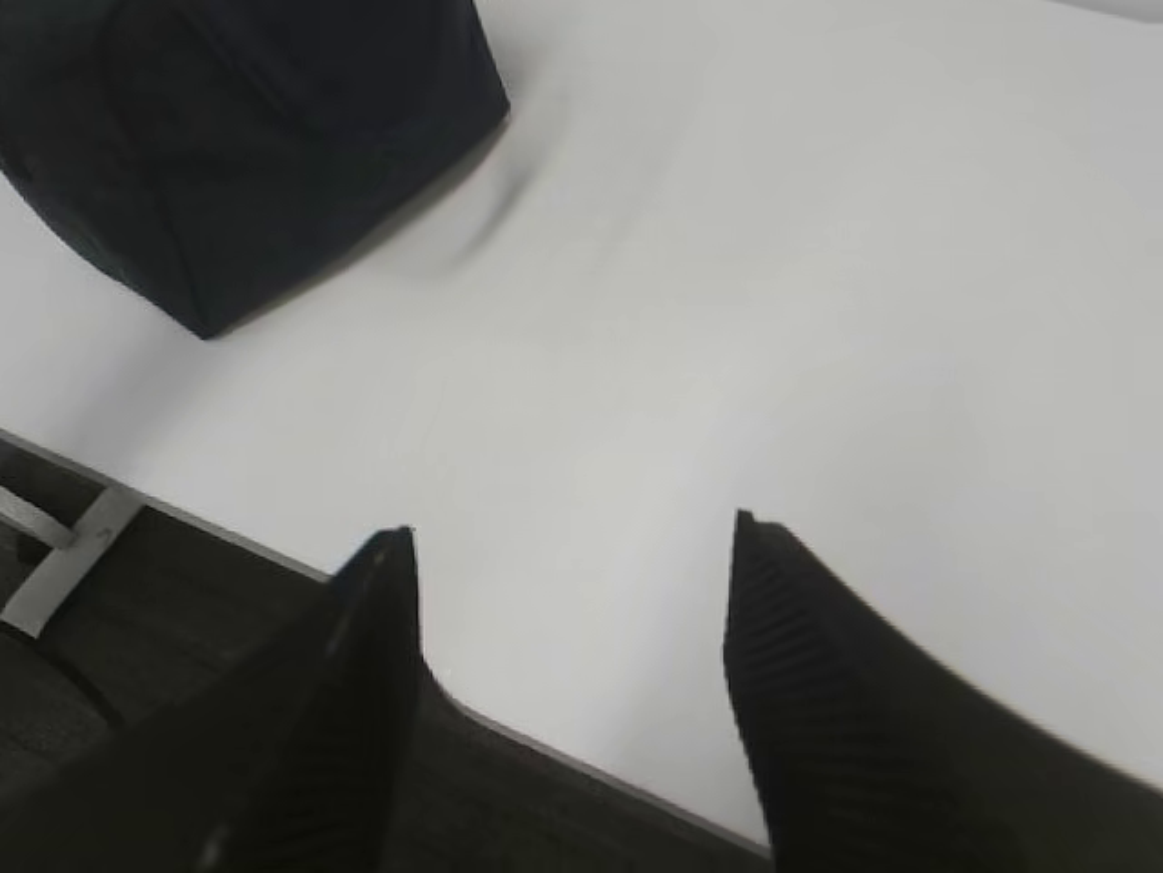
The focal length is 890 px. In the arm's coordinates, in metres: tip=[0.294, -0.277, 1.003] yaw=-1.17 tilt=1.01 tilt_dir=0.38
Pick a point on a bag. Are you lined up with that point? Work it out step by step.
Bag: at (211, 146)
Spot straight below the gripper: (551, 844)
Error right in the picture ≈ -0.151 m
Error up in the picture ≈ 0.270 m
Picture right, in the arm's axes = (cos(yaw), sin(yaw)) = (cos(-1.17), sin(-1.17)) = (0.390, -0.921)
Picture up, in the arm's axes = (-sin(yaw), cos(yaw)) = (0.921, 0.390)
Move = error right × picture right + error up × picture up = -0.151 × (0.390, -0.921) + 0.270 × (0.921, 0.390) = (0.190, 0.244) m
New position = tip + move = (0.294, -0.277) + (0.190, 0.244) = (0.484, -0.033) m
Length of the move = √(0.190² + 0.244²) = 0.309 m
Lined up (within 0.02 m)? 0.309 ≥ 0.02, so no
